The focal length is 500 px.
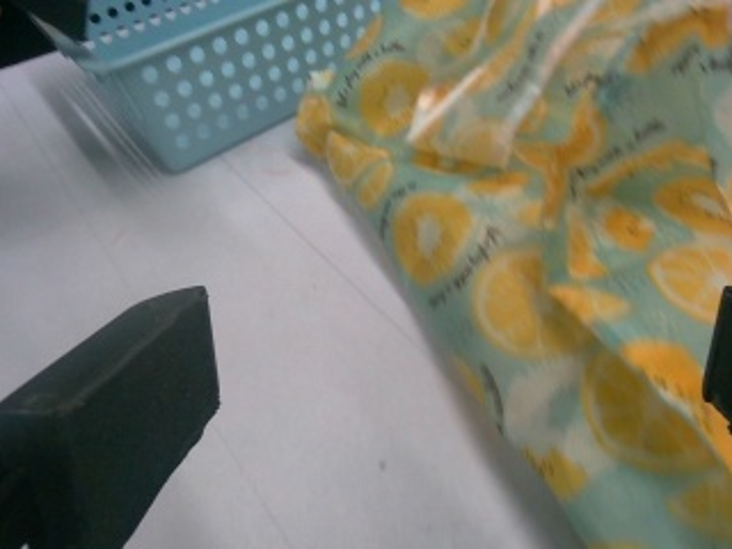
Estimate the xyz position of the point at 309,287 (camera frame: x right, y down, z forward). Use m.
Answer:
(-0.029, 0.007, 0.268)

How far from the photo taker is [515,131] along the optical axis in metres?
0.225

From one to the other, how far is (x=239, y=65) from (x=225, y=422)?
0.723 feet

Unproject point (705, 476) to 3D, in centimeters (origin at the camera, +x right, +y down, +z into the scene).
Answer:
(9.9, 5.9, 13.5)

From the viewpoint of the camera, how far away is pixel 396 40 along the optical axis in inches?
10.40

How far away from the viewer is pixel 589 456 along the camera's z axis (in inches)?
6.17

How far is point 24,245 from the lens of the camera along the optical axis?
0.321 meters

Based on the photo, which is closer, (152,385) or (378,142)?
(152,385)

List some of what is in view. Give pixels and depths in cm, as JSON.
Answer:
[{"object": "white desk", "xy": [158, 264], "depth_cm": 29.5}]

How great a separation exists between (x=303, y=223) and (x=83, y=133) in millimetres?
213

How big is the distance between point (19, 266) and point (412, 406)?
0.818 feet

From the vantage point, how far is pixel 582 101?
0.207 metres

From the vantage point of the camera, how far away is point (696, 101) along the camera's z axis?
191mm

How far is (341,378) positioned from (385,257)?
0.244 feet

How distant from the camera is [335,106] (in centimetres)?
29.2

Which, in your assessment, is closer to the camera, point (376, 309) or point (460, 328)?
point (460, 328)

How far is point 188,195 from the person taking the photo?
33.2 centimetres

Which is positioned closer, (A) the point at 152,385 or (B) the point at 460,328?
(A) the point at 152,385
